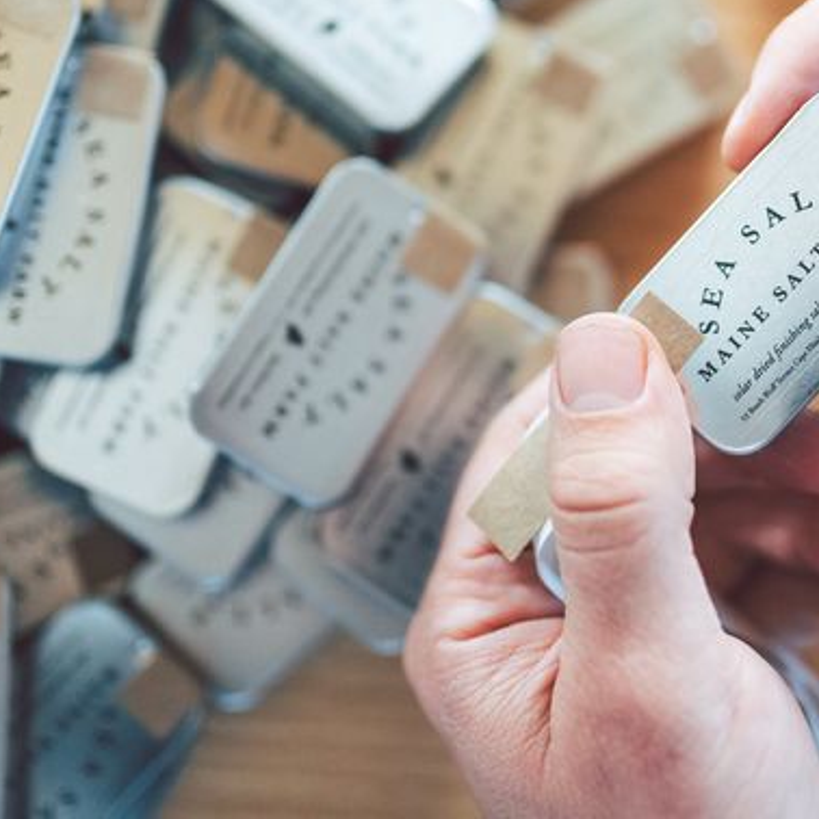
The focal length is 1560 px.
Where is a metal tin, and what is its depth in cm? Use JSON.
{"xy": [800, 263], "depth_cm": 23.2}
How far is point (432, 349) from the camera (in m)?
0.301
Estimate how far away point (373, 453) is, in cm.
30.6
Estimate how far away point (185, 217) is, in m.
0.310
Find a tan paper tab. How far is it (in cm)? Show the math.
Position in the image: (516, 497)
Edges: (499, 549), (544, 419)
Span in pixels = sqrt((544 - 499)^2 + (549 - 419)^2) = 138 px
True span ≈ 2.1 cm
Distance = focal length * true span / span in pixels = 1560 * 2.1 / 138 = 23.7 cm
